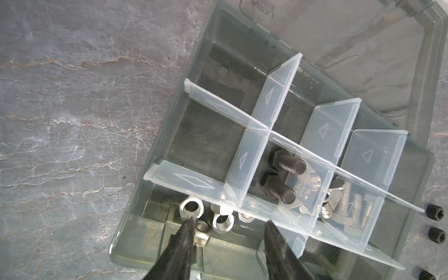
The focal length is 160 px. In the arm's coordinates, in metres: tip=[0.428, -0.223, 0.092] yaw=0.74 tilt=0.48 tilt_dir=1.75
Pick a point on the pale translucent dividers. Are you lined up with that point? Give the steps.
Pale translucent dividers: pixel (252, 155)
Spot straight below the gripper: (219, 210)
Offset right in the picture ≈ 0.030 m
Offset up in the picture ≈ 0.035 m
Picture right, in the arm's axes = (cos(yaw), sin(yaw)) = (cos(0.74), sin(0.74)) = (0.738, 0.674)
Picture up, in the arm's axes = (-sin(yaw), cos(yaw)) = (-0.674, 0.738)
Move = offset right × picture right + offset up × picture up = 0.030 × (0.738, 0.674) + 0.035 × (-0.674, 0.738) = (-0.001, 0.046) m
Goal = tip + move = (0.428, -0.223) + (-0.001, 0.046) = (0.427, -0.177) m
Length of the move = √((-0.001)² + 0.046²) = 0.046 m
Lined up (within 0.02 m)? 0.046 ≥ 0.02, so no
